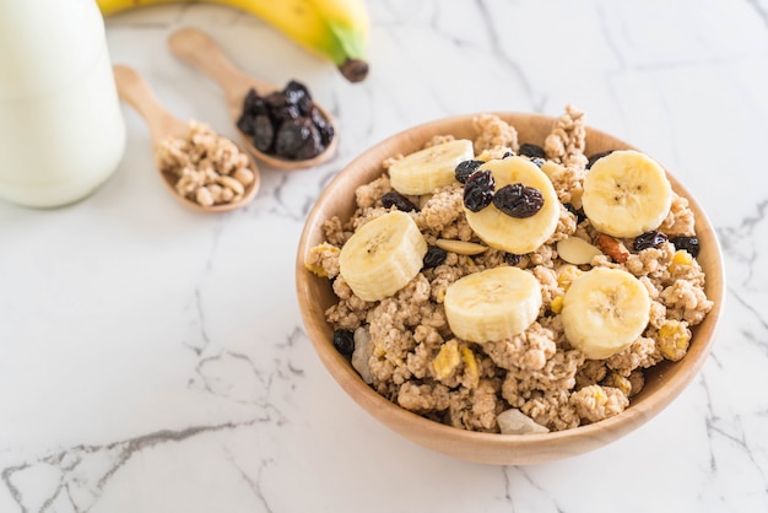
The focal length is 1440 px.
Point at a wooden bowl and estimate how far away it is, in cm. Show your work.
Pixel: (476, 441)
Edge pixels: (299, 242), (682, 389)
Size in the image = sqrt((682 - 299)^2 + (389 - 242)^2) = 410 px
Real size: about 13.4 cm
Depth = focal length * real size / size in the image = 1440 * 13.4 / 410 = 47.1 cm
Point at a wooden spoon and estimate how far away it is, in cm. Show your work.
Pixel: (238, 90)
Edge pixels: (176, 31), (319, 163)
Size in the image = sqrt((319 - 176)^2 + (163 - 31)^2) = 195 px
Real size: about 8.3 cm
Depth = focal length * real size / size in the image = 1440 * 8.3 / 195 = 61.3 cm
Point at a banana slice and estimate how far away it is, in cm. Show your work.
Pixel: (492, 304)
Edge pixels: (445, 317), (540, 291)
Size in the image = sqrt((540 - 445)^2 + (317 - 291)^2) = 98 px
Real size: about 3.1 cm
Depth = focal length * real size / size in the image = 1440 * 3.1 / 98 = 45.6 cm
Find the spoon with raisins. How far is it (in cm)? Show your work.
Pixel: (264, 108)
Edge pixels: (173, 33), (326, 160)
Size in the image = sqrt((326 - 173)^2 + (160 - 33)^2) = 199 px
Real size: about 8.1 cm
Depth = focal length * real size / size in the image = 1440 * 8.1 / 199 = 58.6 cm
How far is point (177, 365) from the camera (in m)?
0.53
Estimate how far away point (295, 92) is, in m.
0.59
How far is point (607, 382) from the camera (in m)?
0.48
